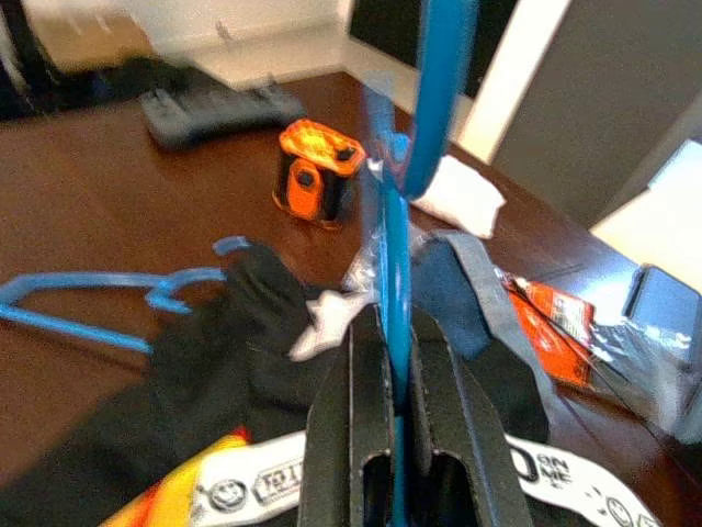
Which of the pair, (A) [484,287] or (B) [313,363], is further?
(A) [484,287]

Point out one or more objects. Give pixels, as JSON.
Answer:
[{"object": "thin blue plastic hanger", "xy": [393, 264]}]

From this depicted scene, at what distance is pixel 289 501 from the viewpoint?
17.8 centimetres

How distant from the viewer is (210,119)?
0.559 m

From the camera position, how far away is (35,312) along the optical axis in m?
0.358

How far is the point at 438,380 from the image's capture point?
0.077 m

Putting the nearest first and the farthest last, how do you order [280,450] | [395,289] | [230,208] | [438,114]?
[438,114]
[395,289]
[280,450]
[230,208]

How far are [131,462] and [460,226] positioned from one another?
0.428 m

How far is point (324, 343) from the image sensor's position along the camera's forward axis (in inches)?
9.69

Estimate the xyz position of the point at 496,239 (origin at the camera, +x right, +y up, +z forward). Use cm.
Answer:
(18.3, 2.1, 54.7)

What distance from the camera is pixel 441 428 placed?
68 millimetres

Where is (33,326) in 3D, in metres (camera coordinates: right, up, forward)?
(-0.250, -0.056, 0.348)

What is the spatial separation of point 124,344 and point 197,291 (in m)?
0.083

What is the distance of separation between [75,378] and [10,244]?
16.7 centimetres

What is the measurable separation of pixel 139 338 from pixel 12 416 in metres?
0.093

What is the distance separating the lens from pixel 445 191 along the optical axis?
541 millimetres

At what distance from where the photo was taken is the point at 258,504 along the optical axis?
179mm

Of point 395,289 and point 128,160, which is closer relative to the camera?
point 395,289
